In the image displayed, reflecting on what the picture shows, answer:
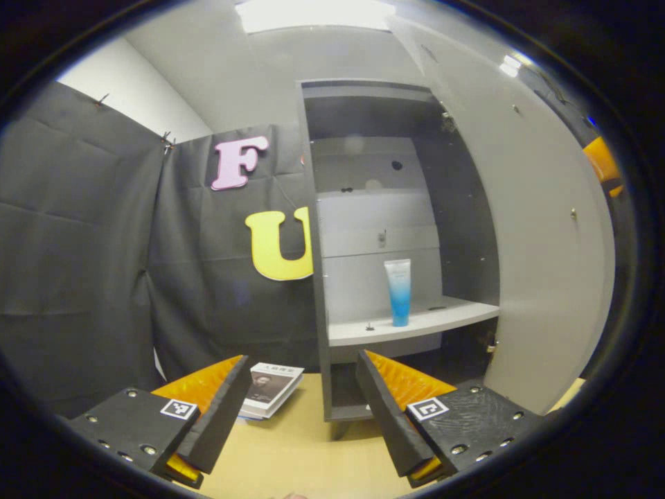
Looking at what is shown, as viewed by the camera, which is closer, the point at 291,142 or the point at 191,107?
the point at 291,142

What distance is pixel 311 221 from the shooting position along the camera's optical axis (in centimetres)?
35.6

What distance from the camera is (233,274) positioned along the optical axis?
844 millimetres

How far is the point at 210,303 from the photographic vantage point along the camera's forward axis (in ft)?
2.67

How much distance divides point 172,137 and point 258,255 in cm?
113.5

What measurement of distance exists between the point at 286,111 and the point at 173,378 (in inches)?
120.62

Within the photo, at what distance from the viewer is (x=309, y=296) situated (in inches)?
33.42

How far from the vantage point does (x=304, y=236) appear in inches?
35.47

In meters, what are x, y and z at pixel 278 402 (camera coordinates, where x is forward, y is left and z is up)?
(0.418, 0.119, -0.437)

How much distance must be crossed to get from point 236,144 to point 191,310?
0.98m

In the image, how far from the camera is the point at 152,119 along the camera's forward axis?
3.407ft

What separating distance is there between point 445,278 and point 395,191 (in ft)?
1.16

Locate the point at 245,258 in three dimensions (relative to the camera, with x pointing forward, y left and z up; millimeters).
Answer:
(861, 357, -41)

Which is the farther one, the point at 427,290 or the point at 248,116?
the point at 248,116

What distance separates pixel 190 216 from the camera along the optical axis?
0.87 m

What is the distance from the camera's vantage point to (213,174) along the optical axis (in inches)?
37.03

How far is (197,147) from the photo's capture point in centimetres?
93.8

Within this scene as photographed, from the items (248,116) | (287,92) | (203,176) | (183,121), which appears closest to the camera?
(203,176)

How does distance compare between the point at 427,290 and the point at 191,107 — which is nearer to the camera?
the point at 427,290

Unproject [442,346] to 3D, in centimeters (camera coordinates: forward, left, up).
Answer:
(59.6, -37.2, -35.3)

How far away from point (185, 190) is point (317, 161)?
701mm

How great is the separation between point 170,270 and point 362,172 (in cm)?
92.5

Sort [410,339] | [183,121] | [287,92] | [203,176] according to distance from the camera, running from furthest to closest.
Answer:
[287,92], [183,121], [203,176], [410,339]
